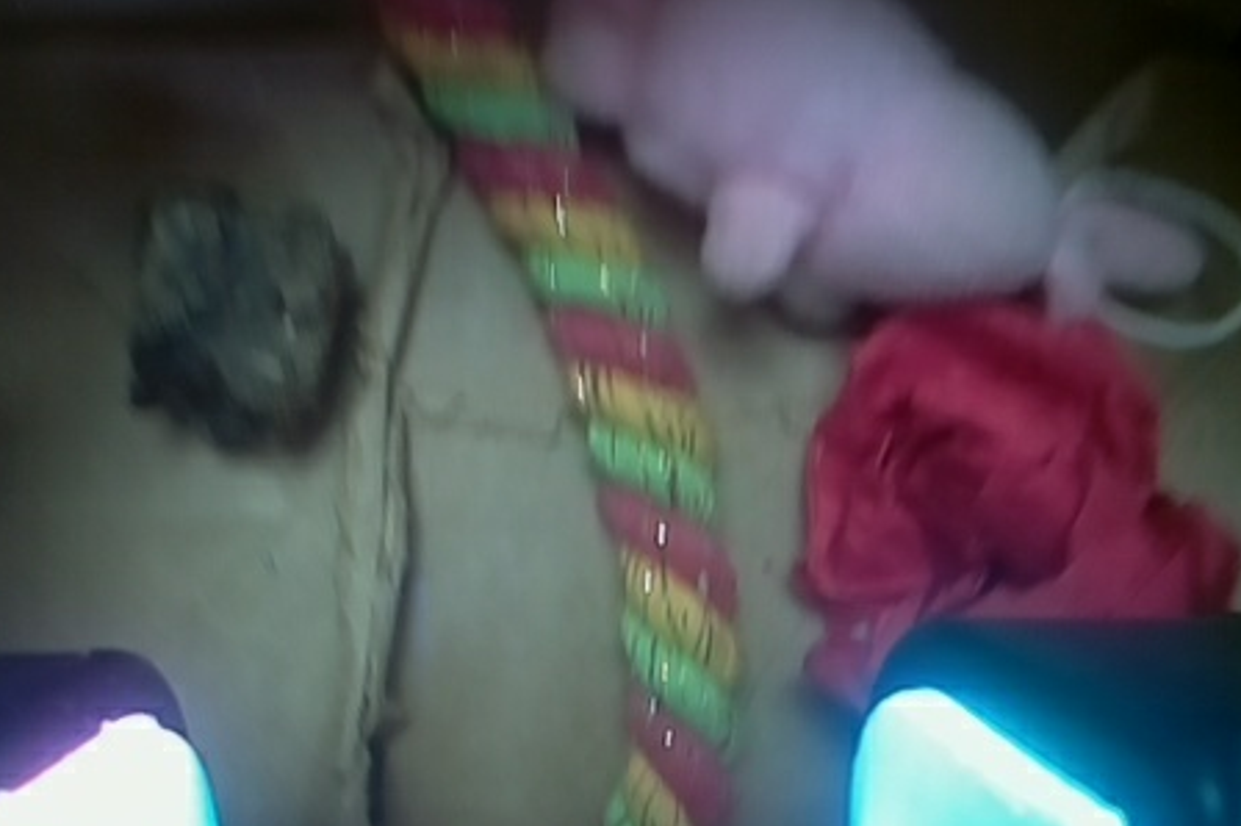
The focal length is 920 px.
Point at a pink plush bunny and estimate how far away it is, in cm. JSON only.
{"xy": [818, 126], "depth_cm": 12.6}
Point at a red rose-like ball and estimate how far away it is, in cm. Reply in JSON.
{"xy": [984, 472], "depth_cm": 11.1}
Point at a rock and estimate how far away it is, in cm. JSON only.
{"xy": [242, 320], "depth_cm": 12.0}
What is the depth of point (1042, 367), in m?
0.122
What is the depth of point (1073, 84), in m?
0.151
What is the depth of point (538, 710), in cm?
13.8
